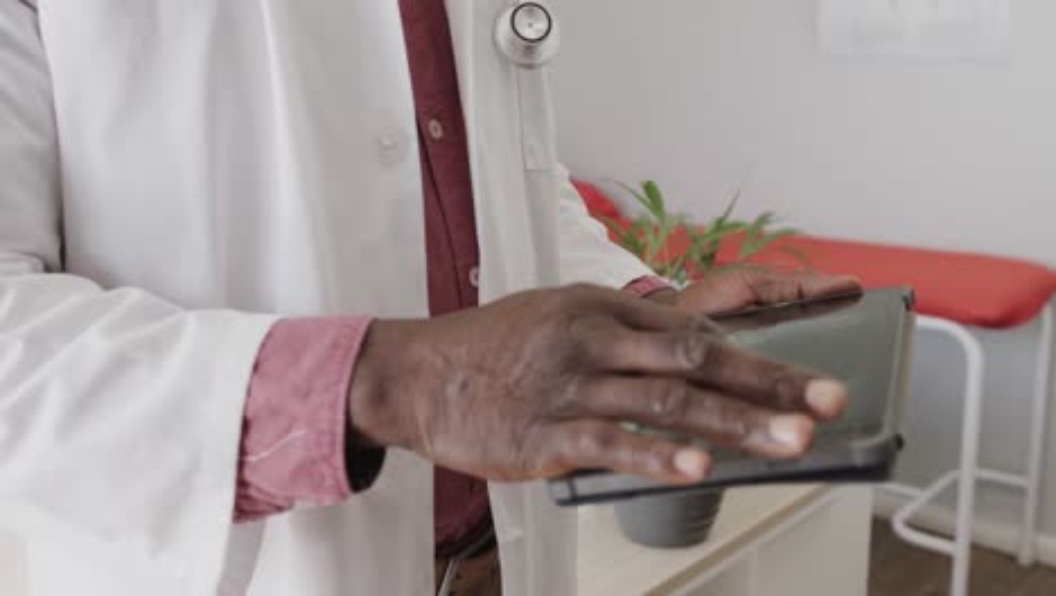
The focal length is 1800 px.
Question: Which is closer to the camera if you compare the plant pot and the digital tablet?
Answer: The digital tablet.

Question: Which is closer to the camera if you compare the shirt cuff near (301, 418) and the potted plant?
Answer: The shirt cuff.

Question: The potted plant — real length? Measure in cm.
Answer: 31 centimeters.

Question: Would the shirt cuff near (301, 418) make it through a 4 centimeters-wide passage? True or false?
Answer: False.

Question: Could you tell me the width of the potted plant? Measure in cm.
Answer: 17 centimeters.

